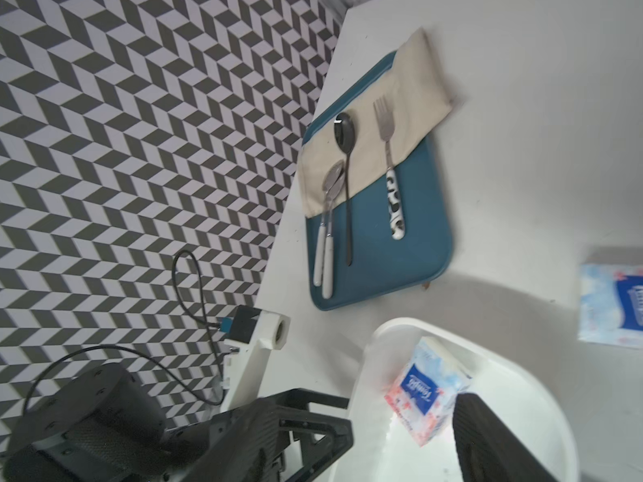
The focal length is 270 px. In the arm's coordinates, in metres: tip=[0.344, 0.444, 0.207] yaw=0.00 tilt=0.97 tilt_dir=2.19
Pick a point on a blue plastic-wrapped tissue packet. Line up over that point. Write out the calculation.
Blue plastic-wrapped tissue packet: at (434, 377)
Where the gripper would land: (489, 360)
Error right in the picture ≈ -0.038 m
Error up in the picture ≈ -0.013 m
Picture right, in the arm's axes = (cos(yaw), sin(yaw)) = (cos(0.00), sin(0.00)) = (1.000, 0.000)
Picture up, in the arm's axes = (-sin(yaw), cos(yaw)) = (0.000, 1.000)
Move = error right * picture right + error up * picture up = -0.038 * (1.000, 0.000) + (-0.013) * (0.000, 1.000) = (-0.038, -0.013) m
Goal = tip + move = (0.344, 0.444) + (-0.038, -0.013) = (0.306, 0.431) m
Length of the move = sqrt((-0.038)^2 + (-0.013)^2) = 0.040 m
Lined up already (within 0.02 m)? 0.040 >= 0.02, so no
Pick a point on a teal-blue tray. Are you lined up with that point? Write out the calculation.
Teal-blue tray: at (390, 264)
Where the gripper would land: (489, 360)
Error right in the picture ≈ -0.091 m
Error up in the picture ≈ 0.091 m
Picture right, in the arm's axes = (cos(yaw), sin(yaw)) = (cos(0.00), sin(0.00)) = (1.000, 0.000)
Picture up, in the arm's axes = (-sin(yaw), cos(yaw)) = (0.000, 1.000)
Move = error right * picture right + error up * picture up = -0.091 * (1.000, 0.000) + 0.091 * (0.000, 1.000) = (-0.091, 0.091) m
Goal = tip + move = (0.344, 0.444) + (-0.091, 0.091) = (0.253, 0.535) m
Length of the move = sqrt((-0.091)^2 + 0.091^2) = 0.129 m
Lined up (within 0.02 m)? 0.129 >= 0.02, so no
